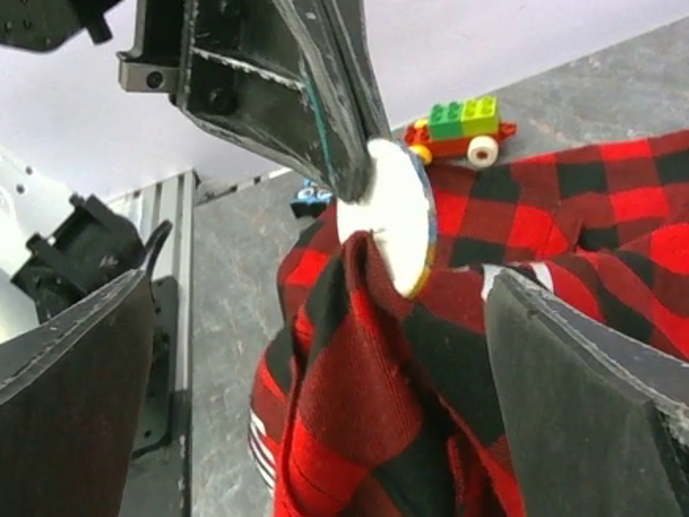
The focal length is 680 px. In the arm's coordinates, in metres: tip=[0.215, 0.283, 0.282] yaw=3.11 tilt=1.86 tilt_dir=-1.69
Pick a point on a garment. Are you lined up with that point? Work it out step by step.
Garment: pixel (350, 380)
Going straight down, the gripper lands at: (367, 398)
Gap right in the image ≈ -0.003 m
Gap up in the image ≈ 0.005 m
Image right, in the arm's axes = (cos(yaw), sin(yaw)) = (cos(3.11), sin(3.11)) = (-1.000, 0.032)
Image up, in the arm's axes = (-sin(yaw), cos(yaw)) = (-0.032, -1.000)
Move = gap right * image right + gap up * image up = -0.003 * (-1.000, 0.032) + 0.005 * (-0.032, -1.000) = (0.003, -0.005) m
Goal = tip + move = (0.215, 0.283) + (0.003, -0.005) = (0.218, 0.278) m
Distance to move = sqrt(0.003^2 + (-0.005)^2) = 0.006 m
Lined up (within 0.02 m)? 0.006 < 0.02, so yes
